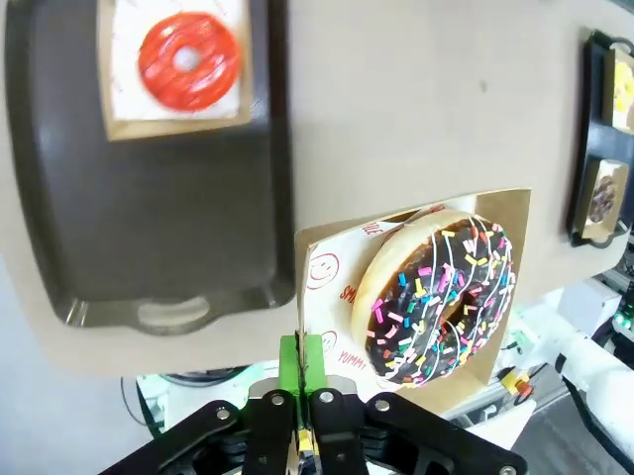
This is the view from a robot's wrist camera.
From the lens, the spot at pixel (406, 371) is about 5.9 inches away.
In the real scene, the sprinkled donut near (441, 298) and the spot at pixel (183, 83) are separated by 10.3 inches, point to point.
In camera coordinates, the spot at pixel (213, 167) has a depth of 13.5 inches.
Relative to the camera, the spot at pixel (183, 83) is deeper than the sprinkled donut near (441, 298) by 5.1 inches.
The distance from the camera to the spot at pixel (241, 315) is 16.5 inches.
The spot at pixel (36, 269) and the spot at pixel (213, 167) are 9.7 inches apart.
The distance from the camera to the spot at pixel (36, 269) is 12.8 inches.
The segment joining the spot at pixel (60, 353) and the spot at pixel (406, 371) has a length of 17.5 inches.
